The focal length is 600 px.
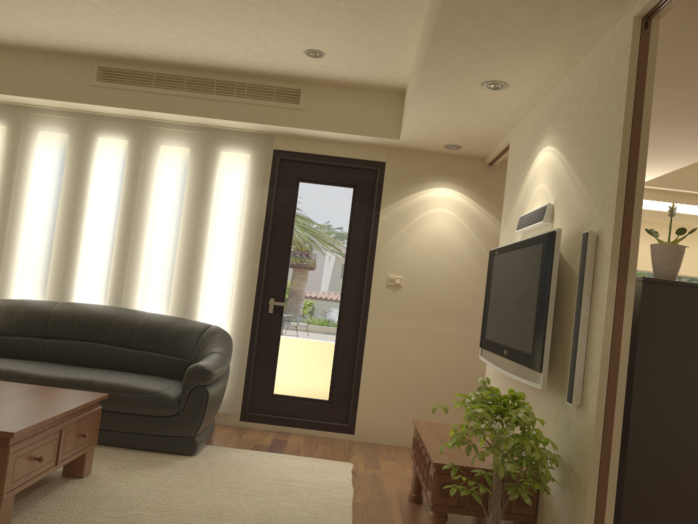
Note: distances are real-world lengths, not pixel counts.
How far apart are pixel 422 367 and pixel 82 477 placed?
2.84 meters

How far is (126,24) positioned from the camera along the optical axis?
4.36 m

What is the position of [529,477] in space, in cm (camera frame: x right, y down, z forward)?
(77, 92, 259)

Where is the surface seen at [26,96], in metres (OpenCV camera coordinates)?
(-2.74, -1.40, 5.14)

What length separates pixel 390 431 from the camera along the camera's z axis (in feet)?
17.3

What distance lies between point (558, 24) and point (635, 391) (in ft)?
5.54

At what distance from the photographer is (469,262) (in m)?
5.34

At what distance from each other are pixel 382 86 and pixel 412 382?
8.33 feet

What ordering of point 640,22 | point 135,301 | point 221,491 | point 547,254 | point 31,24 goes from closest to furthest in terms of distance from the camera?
point 640,22 < point 547,254 < point 221,491 < point 31,24 < point 135,301

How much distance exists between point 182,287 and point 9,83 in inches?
88.9

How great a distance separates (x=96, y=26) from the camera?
447 cm

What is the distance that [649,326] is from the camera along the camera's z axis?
2696 mm

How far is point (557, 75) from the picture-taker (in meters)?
3.35

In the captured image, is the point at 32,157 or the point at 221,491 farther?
the point at 32,157

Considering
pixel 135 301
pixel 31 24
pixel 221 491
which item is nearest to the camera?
pixel 221 491

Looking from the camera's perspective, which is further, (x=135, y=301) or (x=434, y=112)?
(x=135, y=301)

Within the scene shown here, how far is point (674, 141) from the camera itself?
4272 millimetres

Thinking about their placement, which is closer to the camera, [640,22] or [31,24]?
[640,22]

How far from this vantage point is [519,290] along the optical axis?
3.34 meters

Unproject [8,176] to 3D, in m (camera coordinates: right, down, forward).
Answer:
(-3.03, -0.76, 5.39)

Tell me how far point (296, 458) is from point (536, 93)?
3036mm

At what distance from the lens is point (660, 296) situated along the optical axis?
2.70 meters

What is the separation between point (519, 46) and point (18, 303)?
14.3 ft
